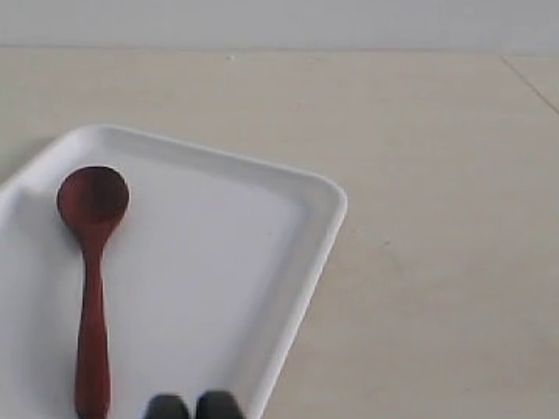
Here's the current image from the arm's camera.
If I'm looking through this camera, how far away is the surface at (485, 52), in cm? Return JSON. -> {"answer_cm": 72.1}
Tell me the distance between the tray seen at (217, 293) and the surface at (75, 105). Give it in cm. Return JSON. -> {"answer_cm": 23.3}
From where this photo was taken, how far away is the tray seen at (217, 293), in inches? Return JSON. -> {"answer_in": 16.0}
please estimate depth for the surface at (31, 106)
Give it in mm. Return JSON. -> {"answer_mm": 555}
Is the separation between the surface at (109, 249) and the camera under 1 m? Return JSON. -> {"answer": true}
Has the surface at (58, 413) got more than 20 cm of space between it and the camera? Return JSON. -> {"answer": true}
